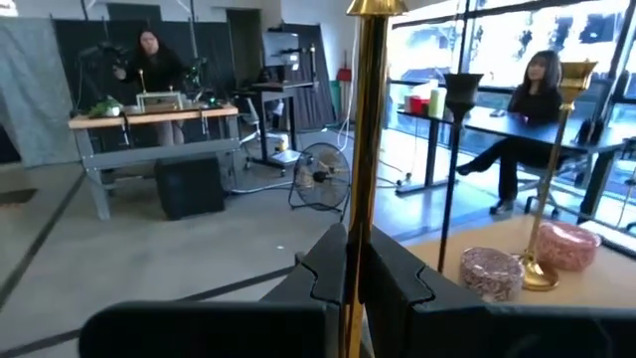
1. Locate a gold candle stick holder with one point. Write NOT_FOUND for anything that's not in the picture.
(363, 149)
